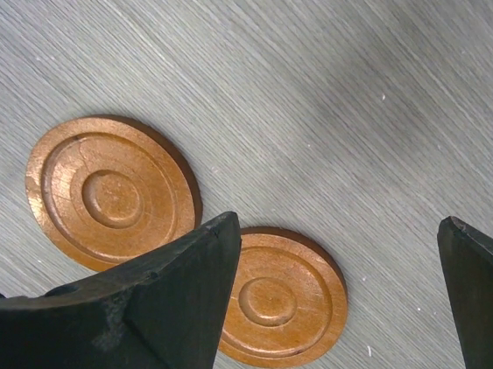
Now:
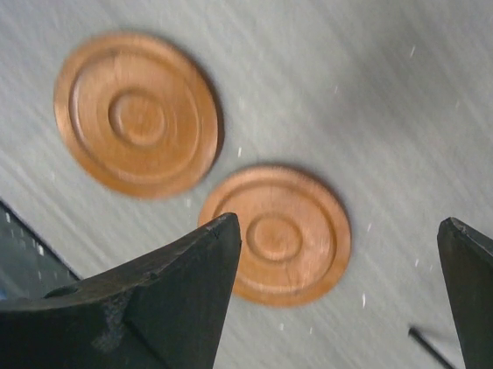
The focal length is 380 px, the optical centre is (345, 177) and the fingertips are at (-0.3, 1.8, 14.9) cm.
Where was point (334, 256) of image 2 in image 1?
[331, 312]
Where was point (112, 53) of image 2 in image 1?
[77, 139]
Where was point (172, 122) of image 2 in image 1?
[147, 199]
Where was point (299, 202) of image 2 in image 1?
[287, 264]
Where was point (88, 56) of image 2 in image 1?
[54, 144]
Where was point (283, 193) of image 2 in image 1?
[270, 257]
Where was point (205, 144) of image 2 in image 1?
[183, 216]
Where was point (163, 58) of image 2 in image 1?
[127, 137]
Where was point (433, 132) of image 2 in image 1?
[416, 177]
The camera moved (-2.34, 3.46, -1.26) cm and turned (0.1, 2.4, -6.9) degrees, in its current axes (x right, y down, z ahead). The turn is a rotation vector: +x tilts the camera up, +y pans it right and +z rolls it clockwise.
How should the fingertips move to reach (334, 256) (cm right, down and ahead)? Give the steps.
Same point in image 1: (331, 312)
Lens distortion: small
Without the rotation = (331, 312) rotated by (-0.1, -2.4, 6.9) degrees = (299, 310)
Parallax in y = 310 − 256 = 54 px
Pixels from centre = 310 − 177 = 133 px
Depth = (focal length × move down − pixels from centre × move ahead) ÷ parallax = (380 × 3.46 − 133 × (-1.26)) ÷ 54 = (1314.8 − (-167.58)) ÷ 54 = 1482.38 ÷ 54 = 27.5 cm
Right of the camera = (x − centre x) × depth ÷ focal length = (334 − 345) × 27.5 ÷ 380 = -0.8 cm
Down from the camera = (y − centre y) × depth ÷ focal length = (256 − 177) × 27.5 ÷ 380 = 5.7 cm
From the fingertips = (right, down, depth) − fingertips = (-0.8, 5.7, 27.5) − (-0.3, 1.8, 14.9) = (-0.5, 3.9, 12.6) cm
Between the fingers? no
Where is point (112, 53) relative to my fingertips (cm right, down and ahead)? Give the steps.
Same point in image 1: (77, 139)
Lens distortion: small
Without the rotation = (77, 139) rotated by (-0.1, -2.4, 6.9) degrees = (59, 105)
Parallax in x = 59 − 112 = -53 px
Pixels from centre = 59 − 345 = -286 px
Depth = (focal length × move right − pixels from centre × move ahead) ÷ parallax = (380 × (-2.34) − (-286) × (-1.26)) ÷ (-53) = (-889.2 − 360.36) ÷ (-53) = -1249.56 ÷ (-53) = 23.6 cm
Right of the camera ≈ -14.7 cm
Down from the camera ≈ -7.8 cm
From the fingertips = (right, down, depth) − fingertips = (-14.7, -7.8, 23.6) − (-0.3, 1.8, 14.9) = (-14.4, -9.6, 8.7) cm
Between the fingers? no
